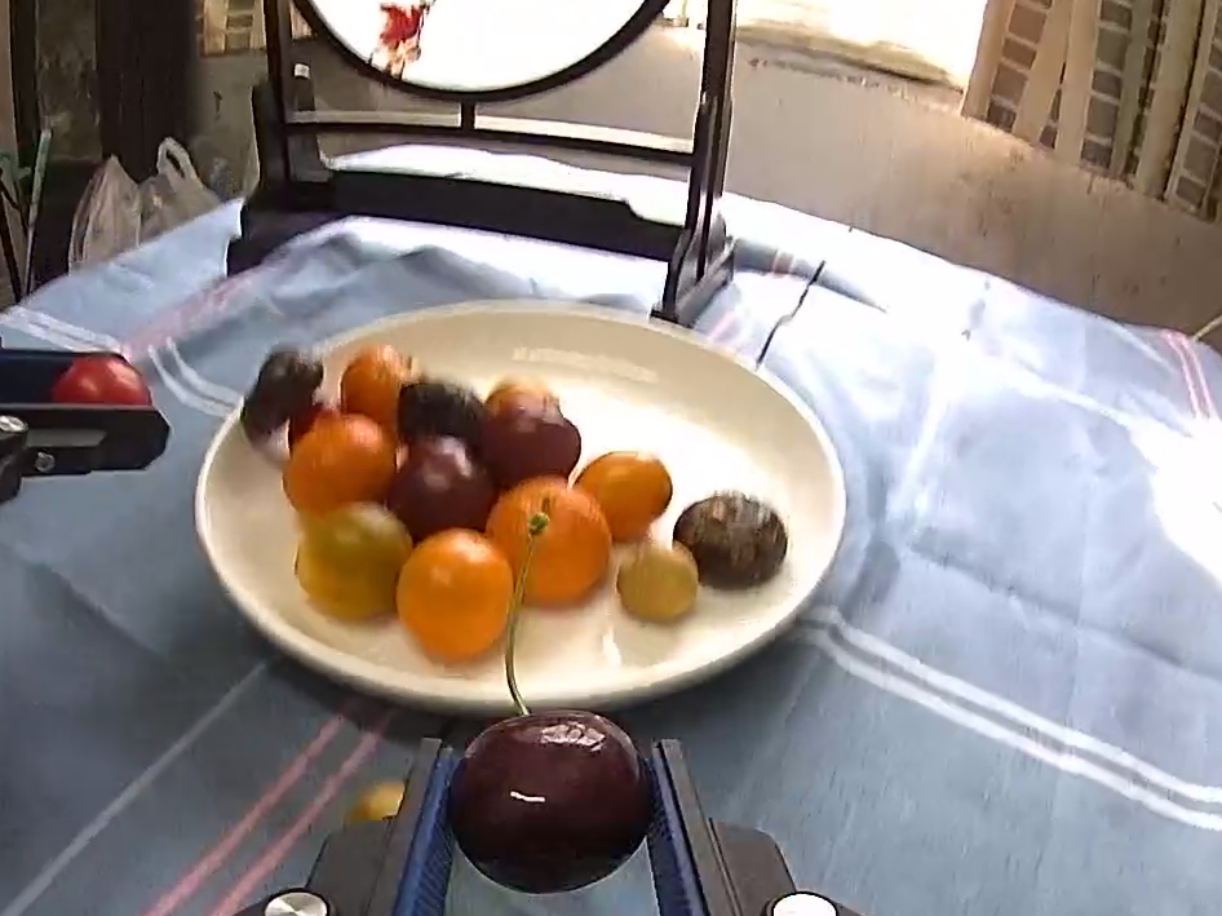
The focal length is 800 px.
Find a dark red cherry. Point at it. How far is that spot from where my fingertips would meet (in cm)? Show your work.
Where the fingertips would meet: pixel (559, 783), depth ≈ 12.9 cm
Dark red cherry: pixel (552, 822), depth ≈ 10.4 cm
Forward = object depth - fingertip depth = 10.4 - 12.9 = -2.5 cm
Right of the fingertips ≈ -0.1 cm
Down from the fingertips ≈ -0.2 cm
Distance = sqrt(forward^2 + right^2 + down^2) = sqrt((-2.5)^2 + (-0.1)^2 + (-0.2)^2) = 2.5 cm
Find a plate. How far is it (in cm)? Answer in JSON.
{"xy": [788, 447], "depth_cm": 33.0}
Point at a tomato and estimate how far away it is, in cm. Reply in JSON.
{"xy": [100, 383], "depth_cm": 19.1}
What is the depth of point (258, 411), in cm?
31.1
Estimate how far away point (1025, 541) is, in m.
0.328
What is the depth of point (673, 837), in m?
0.097
